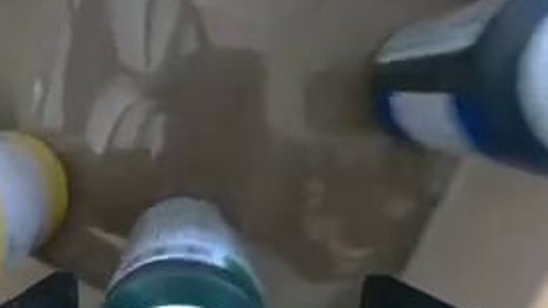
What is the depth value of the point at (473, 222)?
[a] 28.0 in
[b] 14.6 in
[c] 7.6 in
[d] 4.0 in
[c]

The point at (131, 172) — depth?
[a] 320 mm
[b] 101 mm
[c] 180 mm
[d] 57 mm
[c]

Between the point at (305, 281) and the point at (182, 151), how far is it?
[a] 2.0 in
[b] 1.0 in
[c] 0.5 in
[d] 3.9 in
[a]

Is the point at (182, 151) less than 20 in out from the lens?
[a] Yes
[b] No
[a]

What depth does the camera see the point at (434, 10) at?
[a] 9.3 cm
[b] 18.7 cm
[b]

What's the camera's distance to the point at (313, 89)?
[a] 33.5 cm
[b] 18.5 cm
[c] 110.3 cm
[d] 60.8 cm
[b]

